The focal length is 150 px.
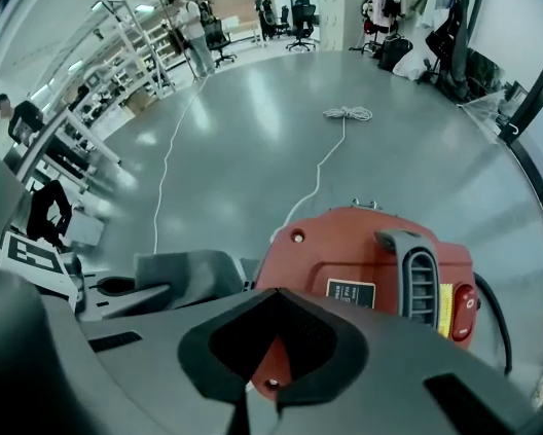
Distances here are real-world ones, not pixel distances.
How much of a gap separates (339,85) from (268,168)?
1.007m

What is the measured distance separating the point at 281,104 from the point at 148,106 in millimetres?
1880

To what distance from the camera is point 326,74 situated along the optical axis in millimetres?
1050

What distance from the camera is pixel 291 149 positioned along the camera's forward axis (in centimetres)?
72.4

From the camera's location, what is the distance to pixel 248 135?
2.693 feet

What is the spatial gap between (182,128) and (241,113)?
1.557ft

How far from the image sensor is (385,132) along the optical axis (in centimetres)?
68.7

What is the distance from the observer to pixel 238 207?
0.649m

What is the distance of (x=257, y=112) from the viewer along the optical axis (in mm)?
902

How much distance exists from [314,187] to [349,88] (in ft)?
3.275

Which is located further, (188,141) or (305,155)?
(188,141)

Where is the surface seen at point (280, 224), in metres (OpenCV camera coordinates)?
(0.033, 0.028, 0.588)

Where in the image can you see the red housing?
(377, 265)

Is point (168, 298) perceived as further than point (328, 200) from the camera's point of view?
No

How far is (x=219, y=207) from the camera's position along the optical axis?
0.665 m

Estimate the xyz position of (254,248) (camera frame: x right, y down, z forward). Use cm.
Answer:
(-6.3, 11.4, 57.1)

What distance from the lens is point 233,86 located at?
3.812 ft

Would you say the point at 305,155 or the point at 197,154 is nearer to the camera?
the point at 305,155
